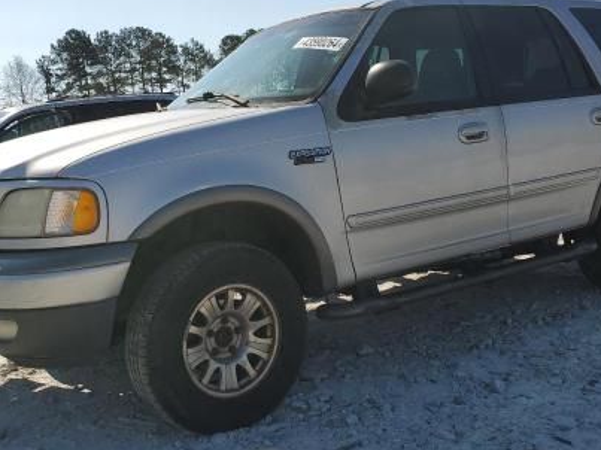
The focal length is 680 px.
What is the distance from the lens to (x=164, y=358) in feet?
9.86

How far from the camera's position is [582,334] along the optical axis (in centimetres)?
428

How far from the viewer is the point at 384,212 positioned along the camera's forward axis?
3.61 meters

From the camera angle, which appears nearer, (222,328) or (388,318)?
(222,328)

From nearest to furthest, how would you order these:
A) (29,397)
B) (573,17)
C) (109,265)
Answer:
(109,265)
(29,397)
(573,17)

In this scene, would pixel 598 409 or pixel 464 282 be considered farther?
pixel 464 282

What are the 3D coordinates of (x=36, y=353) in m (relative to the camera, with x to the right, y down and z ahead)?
(-1.12, 0.55, 2.93)

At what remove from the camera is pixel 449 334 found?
4461 mm

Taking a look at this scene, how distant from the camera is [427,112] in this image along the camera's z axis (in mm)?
3787

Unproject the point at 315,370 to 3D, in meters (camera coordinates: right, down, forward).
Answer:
(0.09, 0.84, 3.99)

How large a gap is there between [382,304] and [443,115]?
113cm

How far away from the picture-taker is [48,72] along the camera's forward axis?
221 feet

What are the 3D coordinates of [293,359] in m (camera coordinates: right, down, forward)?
(-0.04, 0.66, 3.38)

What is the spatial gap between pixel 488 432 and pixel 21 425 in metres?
2.30

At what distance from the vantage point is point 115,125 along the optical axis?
3.51 m

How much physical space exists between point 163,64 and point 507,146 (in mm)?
66317

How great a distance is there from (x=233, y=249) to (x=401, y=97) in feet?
3.95

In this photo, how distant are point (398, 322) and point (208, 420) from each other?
197 cm

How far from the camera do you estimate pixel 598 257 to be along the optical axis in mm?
4900

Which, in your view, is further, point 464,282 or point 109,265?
point 464,282

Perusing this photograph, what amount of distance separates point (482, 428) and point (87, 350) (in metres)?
1.81

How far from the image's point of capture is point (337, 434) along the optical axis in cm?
319

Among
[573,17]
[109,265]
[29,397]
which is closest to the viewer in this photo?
[109,265]
